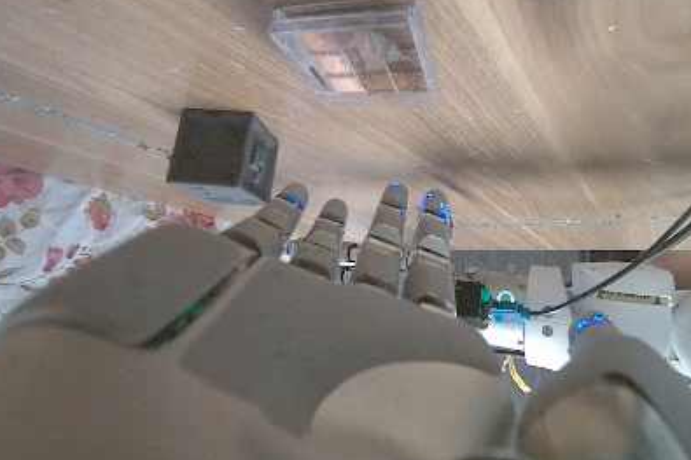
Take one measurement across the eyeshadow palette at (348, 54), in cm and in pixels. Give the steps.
Real span ≈ 6.9 cm
Edge pixels: (291, 59), (425, 48)
Apparent span = sqrt((425 - 291)^2 + (59 - 48)^2) = 134 px
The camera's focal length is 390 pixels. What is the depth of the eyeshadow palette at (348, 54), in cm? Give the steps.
Distance = focal length * real span / apparent span = 390 * 6.9 / 134 = 20.1 cm
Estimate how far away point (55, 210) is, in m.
0.513
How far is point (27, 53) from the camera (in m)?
0.234
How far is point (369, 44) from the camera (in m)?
0.189
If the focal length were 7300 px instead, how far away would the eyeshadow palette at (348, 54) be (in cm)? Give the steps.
Distance = focal length * real span / apparent span = 7300 * 6.9 / 134 = 375.9 cm
